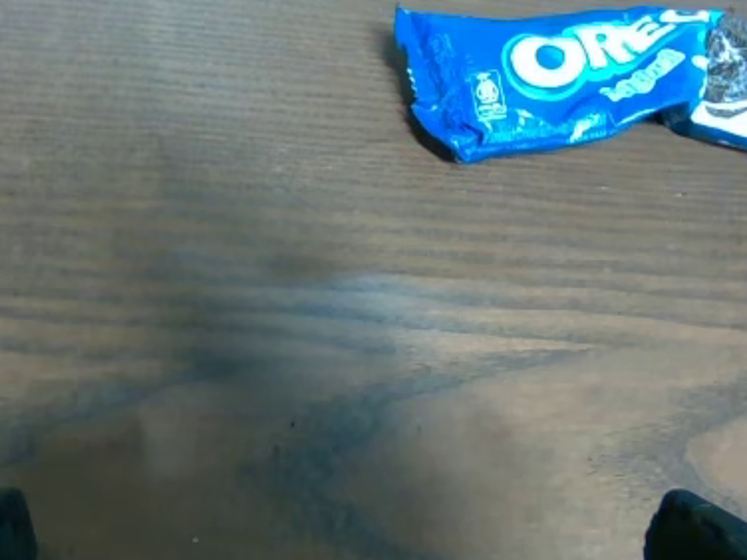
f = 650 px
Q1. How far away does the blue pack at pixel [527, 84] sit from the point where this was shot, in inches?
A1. 8.5

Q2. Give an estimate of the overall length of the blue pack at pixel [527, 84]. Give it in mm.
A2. 106

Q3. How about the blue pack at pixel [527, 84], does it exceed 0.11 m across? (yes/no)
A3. No

